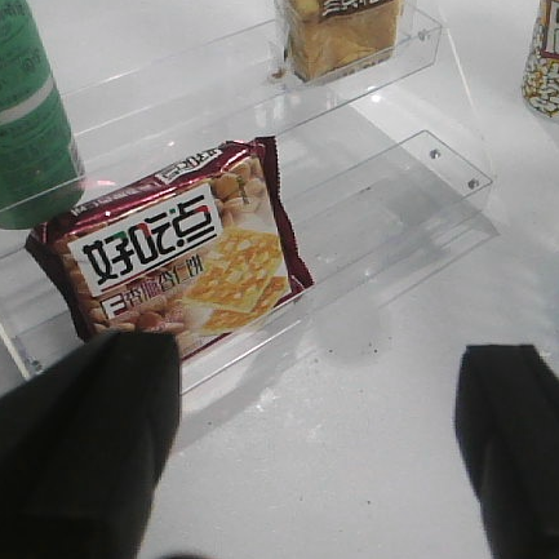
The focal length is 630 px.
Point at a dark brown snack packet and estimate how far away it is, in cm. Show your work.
Location: (185, 253)
Edge pixels: (69, 309), (285, 213)
Span in pixels = √((285 − 69)² + (309 − 213)²) = 236 px
Physical span ≈ 13.6 cm
Depth = focal length × physical span ÷ span in pixels = 630 × 13.6 ÷ 236 = 36.3 cm
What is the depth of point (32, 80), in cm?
30.6
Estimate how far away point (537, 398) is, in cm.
9.4
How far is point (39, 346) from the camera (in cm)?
42.1
